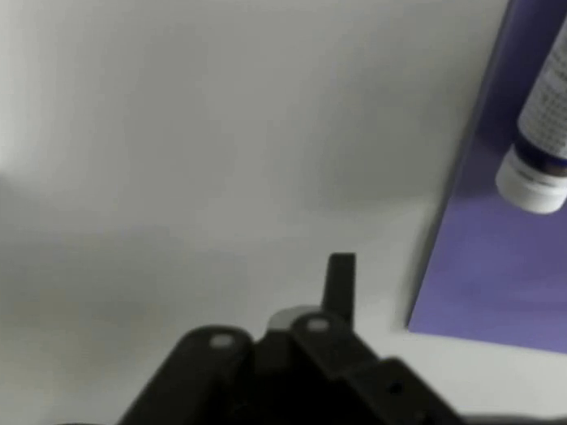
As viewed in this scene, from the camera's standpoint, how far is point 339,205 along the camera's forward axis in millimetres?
212

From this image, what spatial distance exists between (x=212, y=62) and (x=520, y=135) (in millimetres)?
94

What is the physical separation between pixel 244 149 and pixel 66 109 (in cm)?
5.7

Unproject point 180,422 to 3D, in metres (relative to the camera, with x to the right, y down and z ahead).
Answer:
(-0.015, 0.032, 0.094)

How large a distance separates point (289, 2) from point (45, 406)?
10.64 inches

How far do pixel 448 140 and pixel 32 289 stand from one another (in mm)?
189

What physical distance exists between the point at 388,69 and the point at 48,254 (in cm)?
15.9

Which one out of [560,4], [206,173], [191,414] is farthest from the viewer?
[206,173]

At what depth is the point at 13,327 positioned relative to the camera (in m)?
0.292

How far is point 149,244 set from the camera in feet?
0.792

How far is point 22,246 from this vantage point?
253 millimetres

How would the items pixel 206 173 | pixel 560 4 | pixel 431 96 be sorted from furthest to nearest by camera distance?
1. pixel 206 173
2. pixel 431 96
3. pixel 560 4

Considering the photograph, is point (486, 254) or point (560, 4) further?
point (486, 254)

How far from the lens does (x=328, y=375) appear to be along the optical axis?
0.329ft

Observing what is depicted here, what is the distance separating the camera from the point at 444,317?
0.243 meters

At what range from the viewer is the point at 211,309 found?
263 mm

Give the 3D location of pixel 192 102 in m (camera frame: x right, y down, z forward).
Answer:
(-0.028, -0.035, 0.194)

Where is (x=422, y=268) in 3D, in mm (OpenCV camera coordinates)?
(54, 22, 227)

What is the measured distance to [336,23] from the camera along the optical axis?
0.550 ft

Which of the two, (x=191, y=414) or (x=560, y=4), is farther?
(x=560, y=4)

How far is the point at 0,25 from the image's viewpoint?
187 mm

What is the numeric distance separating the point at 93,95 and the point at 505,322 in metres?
0.177

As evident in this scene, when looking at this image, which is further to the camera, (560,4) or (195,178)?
(195,178)
